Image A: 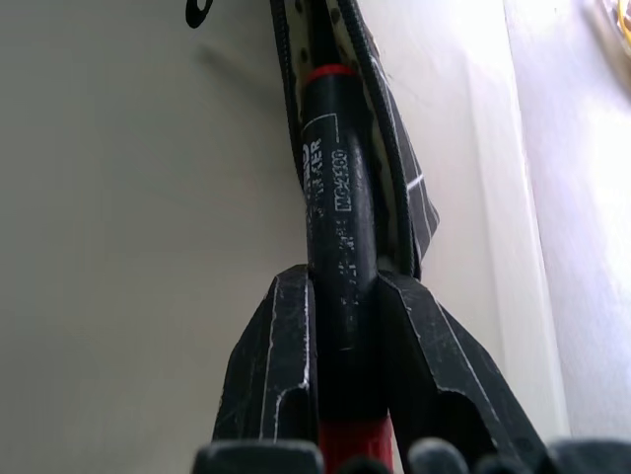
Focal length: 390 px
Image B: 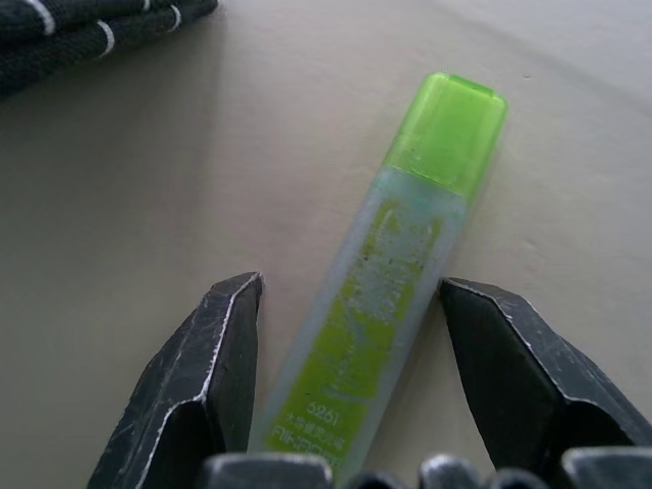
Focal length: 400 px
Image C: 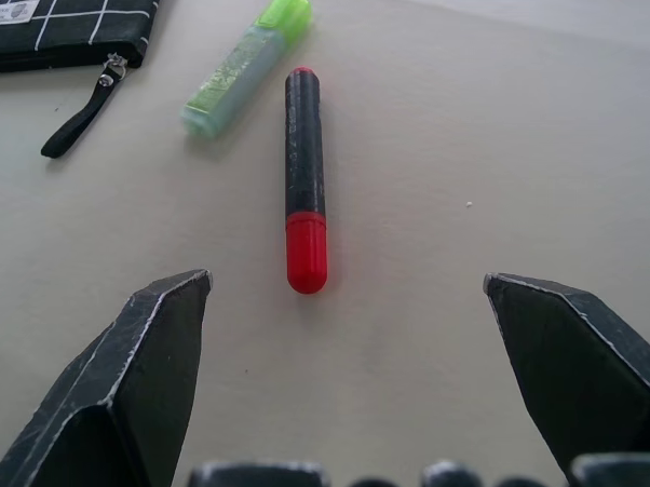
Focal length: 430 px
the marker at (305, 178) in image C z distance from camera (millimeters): 191
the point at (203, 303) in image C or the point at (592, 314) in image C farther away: point at (203, 303) in image C
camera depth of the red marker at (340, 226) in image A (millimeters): 94
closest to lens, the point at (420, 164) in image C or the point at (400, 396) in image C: point at (400, 396) in image C
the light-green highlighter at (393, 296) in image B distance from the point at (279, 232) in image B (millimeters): 37
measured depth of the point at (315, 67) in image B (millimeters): 131
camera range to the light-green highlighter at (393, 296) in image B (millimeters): 93
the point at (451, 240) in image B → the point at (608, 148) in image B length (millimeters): 67
